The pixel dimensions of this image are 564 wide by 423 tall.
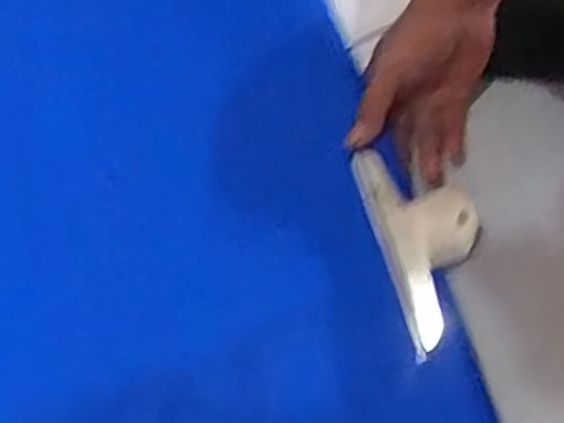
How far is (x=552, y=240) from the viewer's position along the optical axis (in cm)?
62.5

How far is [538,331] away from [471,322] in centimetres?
5.2

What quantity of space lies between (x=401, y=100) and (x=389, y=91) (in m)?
0.01

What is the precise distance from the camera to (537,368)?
61.2 centimetres

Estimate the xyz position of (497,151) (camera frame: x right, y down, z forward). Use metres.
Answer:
(0.166, -0.046, 0.623)

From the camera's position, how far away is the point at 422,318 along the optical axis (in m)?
0.57

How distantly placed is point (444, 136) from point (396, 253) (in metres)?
0.11

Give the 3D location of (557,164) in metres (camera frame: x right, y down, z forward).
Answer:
(0.213, -0.036, 0.626)

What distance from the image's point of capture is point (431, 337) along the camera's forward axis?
573 mm

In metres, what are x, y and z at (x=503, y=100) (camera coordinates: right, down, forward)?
(0.172, -0.086, 0.629)

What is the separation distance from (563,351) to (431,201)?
16.4 centimetres

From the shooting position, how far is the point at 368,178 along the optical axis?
0.59 m

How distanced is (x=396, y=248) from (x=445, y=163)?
0.341ft

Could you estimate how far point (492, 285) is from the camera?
61.9 centimetres

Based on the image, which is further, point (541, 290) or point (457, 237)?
point (541, 290)

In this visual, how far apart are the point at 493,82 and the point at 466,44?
6.2 cm

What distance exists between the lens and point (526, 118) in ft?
2.05

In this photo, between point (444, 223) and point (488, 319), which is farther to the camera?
point (488, 319)

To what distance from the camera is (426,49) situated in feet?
1.87

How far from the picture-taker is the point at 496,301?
0.62 meters
